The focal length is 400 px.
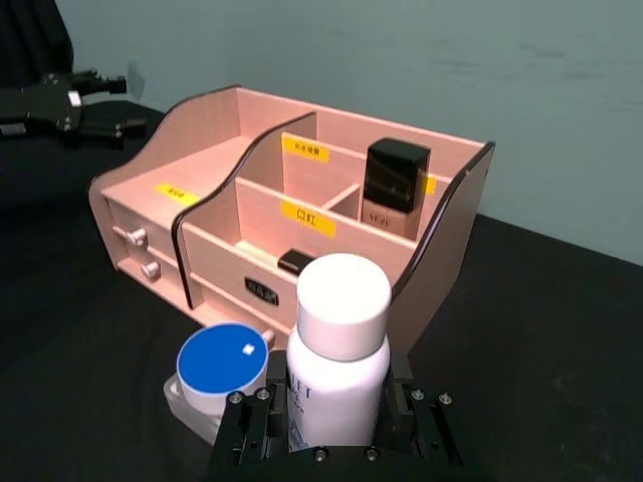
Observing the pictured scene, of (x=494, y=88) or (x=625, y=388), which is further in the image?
(x=494, y=88)

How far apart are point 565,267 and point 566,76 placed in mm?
187

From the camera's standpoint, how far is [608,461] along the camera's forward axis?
241 mm

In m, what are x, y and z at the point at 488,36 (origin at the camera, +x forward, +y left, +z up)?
(0.404, -0.175, 0.211)

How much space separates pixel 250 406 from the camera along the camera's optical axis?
13.9cm

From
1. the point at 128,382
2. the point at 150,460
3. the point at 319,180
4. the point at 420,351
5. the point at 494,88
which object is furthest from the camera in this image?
the point at 494,88

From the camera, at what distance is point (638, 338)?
32.0 cm

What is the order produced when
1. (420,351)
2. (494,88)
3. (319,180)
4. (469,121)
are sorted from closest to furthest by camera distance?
(420,351), (319,180), (494,88), (469,121)

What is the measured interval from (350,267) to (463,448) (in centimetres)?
6.6

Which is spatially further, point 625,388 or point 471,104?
point 471,104

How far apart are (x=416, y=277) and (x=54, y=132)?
35.0 centimetres

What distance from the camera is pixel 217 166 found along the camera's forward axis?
38.8cm

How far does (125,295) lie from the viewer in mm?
352

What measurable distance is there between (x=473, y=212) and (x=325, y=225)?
0.134 metres

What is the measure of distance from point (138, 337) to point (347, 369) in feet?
0.771

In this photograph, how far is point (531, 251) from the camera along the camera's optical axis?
41.6 centimetres

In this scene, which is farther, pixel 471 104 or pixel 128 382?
pixel 471 104

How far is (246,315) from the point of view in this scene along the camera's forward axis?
0.300 meters

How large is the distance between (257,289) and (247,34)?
47.1 cm

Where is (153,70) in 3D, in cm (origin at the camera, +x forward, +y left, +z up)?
(75.6, 31.9, 32.9)

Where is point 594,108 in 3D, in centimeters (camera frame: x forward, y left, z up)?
(37.9, -26.6, 12.8)

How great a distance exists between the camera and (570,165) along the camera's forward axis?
0.413 m

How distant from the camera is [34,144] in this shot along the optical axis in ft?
2.105
